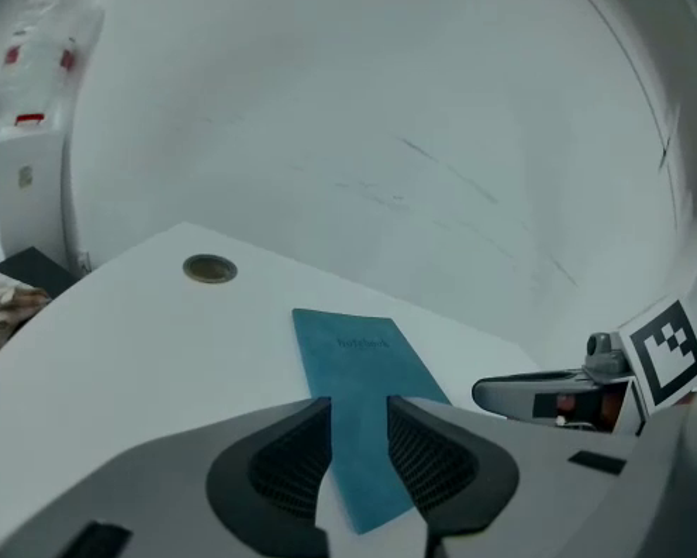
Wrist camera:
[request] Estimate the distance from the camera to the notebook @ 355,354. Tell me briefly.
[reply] Depth: 0.228 metres.
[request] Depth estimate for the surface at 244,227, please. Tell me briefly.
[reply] 0.539 metres, roughly.
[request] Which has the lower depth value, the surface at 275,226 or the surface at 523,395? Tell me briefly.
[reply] The surface at 523,395 is closest.
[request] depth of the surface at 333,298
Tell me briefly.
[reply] 0.319 metres from the camera.
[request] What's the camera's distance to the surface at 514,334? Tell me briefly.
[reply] Maybe 0.774 metres.
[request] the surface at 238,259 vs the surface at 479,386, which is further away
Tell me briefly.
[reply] the surface at 238,259
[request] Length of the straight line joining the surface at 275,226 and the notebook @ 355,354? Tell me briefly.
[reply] Roughly 0.438 metres in a straight line.
